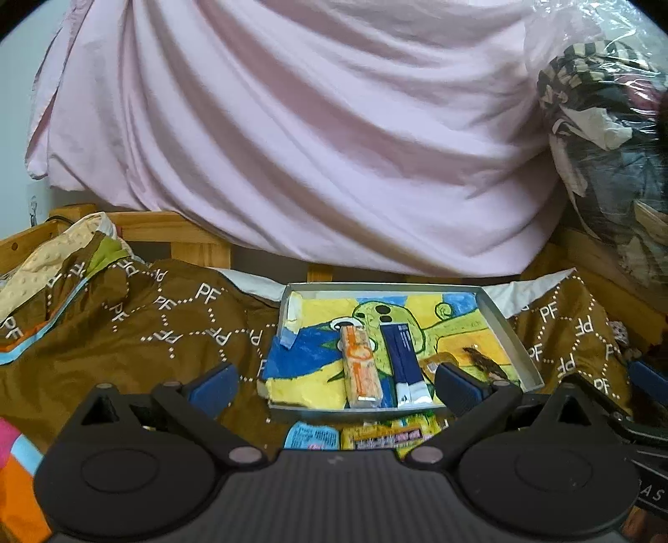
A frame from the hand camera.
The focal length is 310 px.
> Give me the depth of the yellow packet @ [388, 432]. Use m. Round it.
0.30 metres from the camera.
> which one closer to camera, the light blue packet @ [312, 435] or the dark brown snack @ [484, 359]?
The light blue packet is nearer.
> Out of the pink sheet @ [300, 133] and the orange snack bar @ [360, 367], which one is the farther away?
That would be the pink sheet.
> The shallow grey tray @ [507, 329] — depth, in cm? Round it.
Maybe 44 centimetres.
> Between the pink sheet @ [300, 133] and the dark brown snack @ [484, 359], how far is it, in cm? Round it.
roughly 46 centimetres
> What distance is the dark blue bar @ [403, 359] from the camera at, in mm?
It's about 412 millimetres away.
